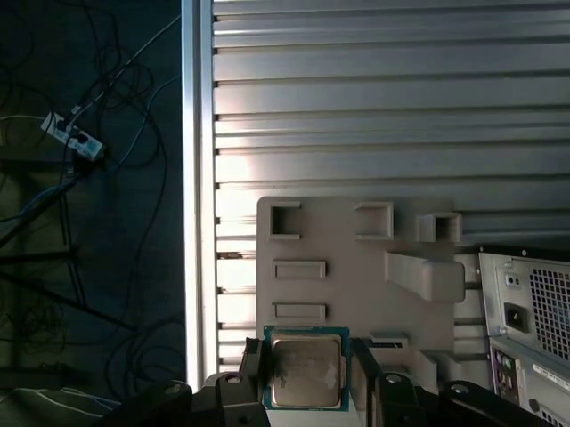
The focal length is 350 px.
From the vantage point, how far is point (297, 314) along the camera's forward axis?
1.246 ft

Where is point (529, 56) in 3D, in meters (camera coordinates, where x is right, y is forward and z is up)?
(0.280, 0.399, 0.186)

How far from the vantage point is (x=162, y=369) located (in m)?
1.232

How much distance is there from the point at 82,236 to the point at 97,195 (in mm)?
156

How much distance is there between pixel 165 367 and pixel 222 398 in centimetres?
129.5

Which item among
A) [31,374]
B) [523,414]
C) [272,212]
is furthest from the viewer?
[31,374]

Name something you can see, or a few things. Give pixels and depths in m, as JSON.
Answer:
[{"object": "power strip", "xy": [73, 139], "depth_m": 1.229}]

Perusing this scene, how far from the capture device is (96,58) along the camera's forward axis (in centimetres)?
127.1

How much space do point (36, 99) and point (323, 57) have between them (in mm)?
1307

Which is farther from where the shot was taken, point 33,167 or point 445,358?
point 33,167

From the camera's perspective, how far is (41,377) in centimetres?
122.3

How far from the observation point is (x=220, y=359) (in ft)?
1.316

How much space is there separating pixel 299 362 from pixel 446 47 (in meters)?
0.405

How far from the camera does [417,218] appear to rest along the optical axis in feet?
1.275

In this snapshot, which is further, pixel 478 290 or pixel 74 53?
pixel 74 53

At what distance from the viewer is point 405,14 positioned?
40.5 centimetres

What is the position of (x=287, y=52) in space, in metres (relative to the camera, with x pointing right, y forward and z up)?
(0.003, 0.408, 0.194)

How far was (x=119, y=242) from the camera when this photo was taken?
1247 millimetres
